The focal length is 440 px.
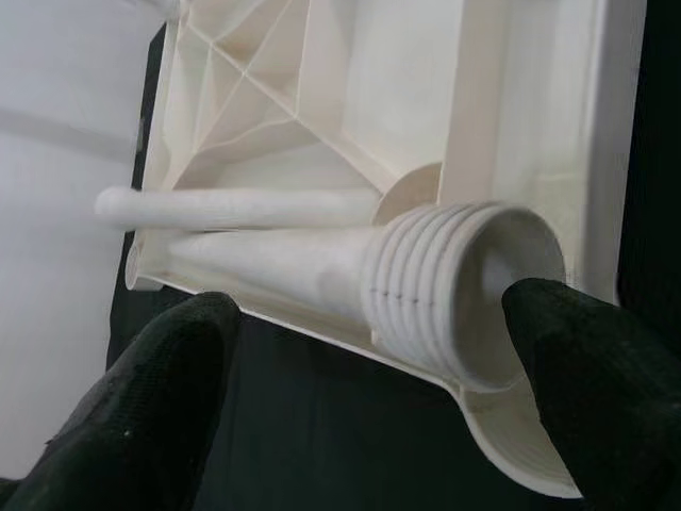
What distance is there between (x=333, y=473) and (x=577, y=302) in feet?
0.70

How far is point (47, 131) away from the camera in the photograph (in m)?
0.60

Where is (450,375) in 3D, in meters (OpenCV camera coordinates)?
(0.023, 0.026, 0.093)

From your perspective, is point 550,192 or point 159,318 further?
point 550,192

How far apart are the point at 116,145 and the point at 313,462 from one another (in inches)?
23.11

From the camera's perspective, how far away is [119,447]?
5.6 centimetres

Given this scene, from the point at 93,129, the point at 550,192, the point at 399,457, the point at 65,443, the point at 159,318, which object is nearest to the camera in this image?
the point at 65,443

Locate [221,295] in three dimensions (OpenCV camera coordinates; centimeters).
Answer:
(-2.7, 0.9, 9.7)

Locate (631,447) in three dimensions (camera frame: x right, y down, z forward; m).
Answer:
(0.040, 0.027, 0.060)

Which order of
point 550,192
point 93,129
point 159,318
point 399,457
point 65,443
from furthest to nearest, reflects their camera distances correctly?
point 93,129, point 399,457, point 550,192, point 159,318, point 65,443

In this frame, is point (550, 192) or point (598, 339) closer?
point (598, 339)

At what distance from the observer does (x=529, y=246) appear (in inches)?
3.87

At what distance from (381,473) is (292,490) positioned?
96 mm

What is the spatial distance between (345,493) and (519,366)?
18.0 cm

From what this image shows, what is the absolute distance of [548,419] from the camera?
0.08 metres

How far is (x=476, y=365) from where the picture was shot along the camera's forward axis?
9.3 centimetres

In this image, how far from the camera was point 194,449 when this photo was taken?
71 mm

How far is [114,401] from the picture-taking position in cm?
6.0

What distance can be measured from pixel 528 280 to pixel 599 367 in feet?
0.09

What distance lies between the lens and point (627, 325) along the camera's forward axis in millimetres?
69

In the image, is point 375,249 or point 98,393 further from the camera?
point 375,249

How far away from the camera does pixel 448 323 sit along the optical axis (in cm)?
9.0
